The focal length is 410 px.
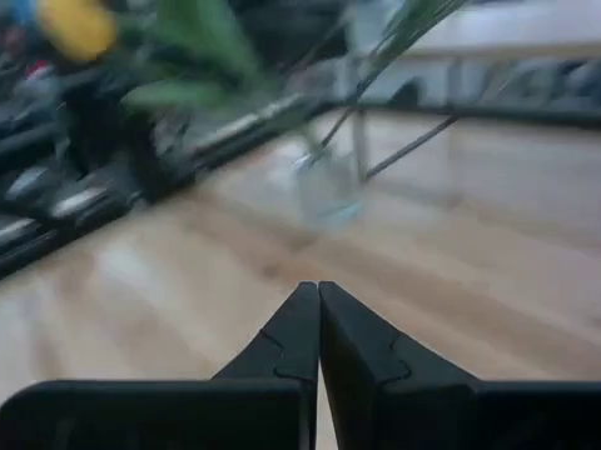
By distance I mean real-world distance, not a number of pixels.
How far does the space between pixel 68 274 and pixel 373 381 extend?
49.4 cm

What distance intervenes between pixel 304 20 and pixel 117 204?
0.353 metres

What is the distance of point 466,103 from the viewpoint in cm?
59.7

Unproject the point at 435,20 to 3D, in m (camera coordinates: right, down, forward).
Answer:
(0.106, -0.162, 0.326)

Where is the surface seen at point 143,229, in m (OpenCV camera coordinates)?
(-0.206, 0.006, 0.520)

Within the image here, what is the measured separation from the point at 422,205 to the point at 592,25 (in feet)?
0.645

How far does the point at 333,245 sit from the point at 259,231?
0.094m

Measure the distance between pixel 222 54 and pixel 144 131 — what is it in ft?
0.895

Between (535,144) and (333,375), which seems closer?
(333,375)

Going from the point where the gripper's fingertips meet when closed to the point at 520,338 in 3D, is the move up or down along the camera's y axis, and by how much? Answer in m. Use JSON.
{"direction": "down", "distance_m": 0.055}

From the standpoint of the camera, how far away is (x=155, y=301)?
1.258 ft

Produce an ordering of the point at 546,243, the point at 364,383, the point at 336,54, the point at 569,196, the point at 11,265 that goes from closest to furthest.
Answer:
the point at 364,383, the point at 546,243, the point at 569,196, the point at 336,54, the point at 11,265

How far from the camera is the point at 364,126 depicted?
66.4cm

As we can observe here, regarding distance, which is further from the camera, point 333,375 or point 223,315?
point 223,315

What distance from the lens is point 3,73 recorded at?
284.7 cm

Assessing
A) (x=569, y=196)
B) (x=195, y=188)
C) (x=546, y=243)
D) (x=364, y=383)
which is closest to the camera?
(x=364, y=383)

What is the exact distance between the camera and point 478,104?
1.919ft

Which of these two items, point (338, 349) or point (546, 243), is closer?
point (338, 349)

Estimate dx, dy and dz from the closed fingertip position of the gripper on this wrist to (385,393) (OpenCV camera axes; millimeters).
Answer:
(8, 5, -51)

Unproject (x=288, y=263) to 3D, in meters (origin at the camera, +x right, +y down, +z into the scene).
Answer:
(-0.012, 0.037, 0.393)

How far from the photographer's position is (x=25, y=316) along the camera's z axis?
40.6 cm

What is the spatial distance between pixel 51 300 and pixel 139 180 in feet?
0.695

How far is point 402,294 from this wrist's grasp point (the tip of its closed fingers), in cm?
23.2

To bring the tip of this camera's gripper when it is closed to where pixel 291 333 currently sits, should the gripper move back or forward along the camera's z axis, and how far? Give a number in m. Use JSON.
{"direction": "back", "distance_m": 0.035}

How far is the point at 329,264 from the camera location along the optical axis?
14.87 inches

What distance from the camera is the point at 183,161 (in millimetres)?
622

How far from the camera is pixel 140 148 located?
55.6 cm
